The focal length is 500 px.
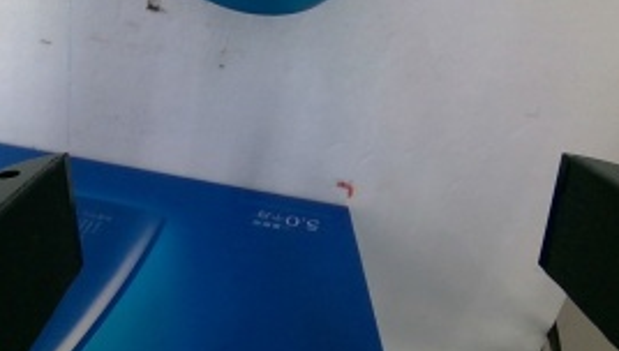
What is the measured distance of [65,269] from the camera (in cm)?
9.4

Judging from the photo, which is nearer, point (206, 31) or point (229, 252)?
point (229, 252)

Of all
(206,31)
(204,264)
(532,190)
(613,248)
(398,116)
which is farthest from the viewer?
(532,190)

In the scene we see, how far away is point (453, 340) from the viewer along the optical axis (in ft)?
1.056

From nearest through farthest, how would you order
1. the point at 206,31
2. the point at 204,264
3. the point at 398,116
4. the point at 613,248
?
the point at 613,248 < the point at 204,264 < the point at 206,31 < the point at 398,116

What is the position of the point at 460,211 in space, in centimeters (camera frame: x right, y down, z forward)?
(8.3, 2.0, 28.7)

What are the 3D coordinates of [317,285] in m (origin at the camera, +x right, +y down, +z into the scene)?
(0.003, 0.045, 0.207)

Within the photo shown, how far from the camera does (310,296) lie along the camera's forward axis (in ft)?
0.652

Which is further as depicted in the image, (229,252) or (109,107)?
(109,107)

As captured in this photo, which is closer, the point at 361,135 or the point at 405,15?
the point at 405,15

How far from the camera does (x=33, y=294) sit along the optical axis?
0.081m

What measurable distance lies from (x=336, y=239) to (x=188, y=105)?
10.1 centimetres

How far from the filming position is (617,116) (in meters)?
0.271

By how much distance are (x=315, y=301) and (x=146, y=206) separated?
92 mm

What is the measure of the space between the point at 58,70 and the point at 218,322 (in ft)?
0.512

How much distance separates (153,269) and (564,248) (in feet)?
0.471

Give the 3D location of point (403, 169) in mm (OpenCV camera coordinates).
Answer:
(49, -3, 275)

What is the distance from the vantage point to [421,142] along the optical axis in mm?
269

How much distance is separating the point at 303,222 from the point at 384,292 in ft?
0.279

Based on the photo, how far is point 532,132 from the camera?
0.890 ft

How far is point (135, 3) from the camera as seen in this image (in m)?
0.231

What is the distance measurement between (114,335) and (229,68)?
14.1 centimetres

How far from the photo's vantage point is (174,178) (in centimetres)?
26.3
